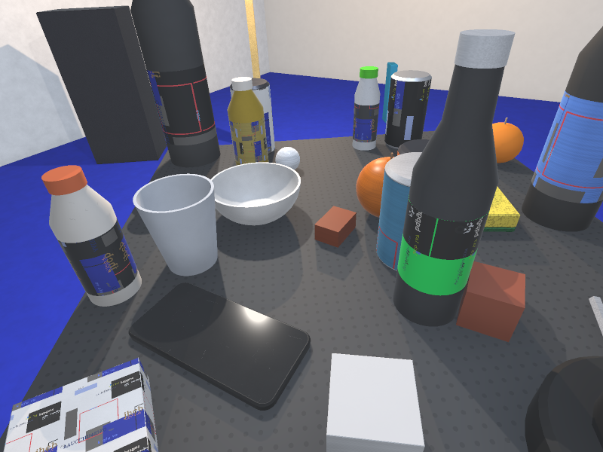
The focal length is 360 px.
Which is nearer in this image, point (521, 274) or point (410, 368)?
point (410, 368)

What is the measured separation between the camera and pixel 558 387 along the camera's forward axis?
0.234m

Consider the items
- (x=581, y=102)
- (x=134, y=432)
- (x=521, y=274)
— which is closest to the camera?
(x=134, y=432)

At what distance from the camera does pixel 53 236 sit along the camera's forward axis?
1.578 metres

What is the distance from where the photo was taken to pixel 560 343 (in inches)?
11.82

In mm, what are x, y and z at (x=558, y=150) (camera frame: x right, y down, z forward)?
(285, -84, 395)

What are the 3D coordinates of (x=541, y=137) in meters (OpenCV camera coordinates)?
(1.533, -0.566, 2.267)

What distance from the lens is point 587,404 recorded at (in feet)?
0.735

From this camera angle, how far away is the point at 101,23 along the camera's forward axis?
1.773 m

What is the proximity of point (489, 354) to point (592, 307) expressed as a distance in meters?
0.119

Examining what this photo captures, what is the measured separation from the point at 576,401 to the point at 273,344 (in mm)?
213

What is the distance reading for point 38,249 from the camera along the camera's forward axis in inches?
59.10

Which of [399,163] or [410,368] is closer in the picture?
[410,368]

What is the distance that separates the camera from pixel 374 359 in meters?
0.235

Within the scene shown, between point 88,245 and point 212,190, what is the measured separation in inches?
4.74

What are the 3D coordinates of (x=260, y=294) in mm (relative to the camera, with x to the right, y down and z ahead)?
(-42, 70, 360)

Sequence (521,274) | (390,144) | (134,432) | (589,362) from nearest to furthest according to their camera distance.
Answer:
(134,432) < (589,362) < (521,274) < (390,144)

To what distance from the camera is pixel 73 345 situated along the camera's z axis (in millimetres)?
318

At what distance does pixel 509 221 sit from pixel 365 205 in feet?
0.558

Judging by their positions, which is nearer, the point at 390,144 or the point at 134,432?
the point at 134,432

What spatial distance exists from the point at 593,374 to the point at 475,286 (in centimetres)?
9.2

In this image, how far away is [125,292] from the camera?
0.357 meters

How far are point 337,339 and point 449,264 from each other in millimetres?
115
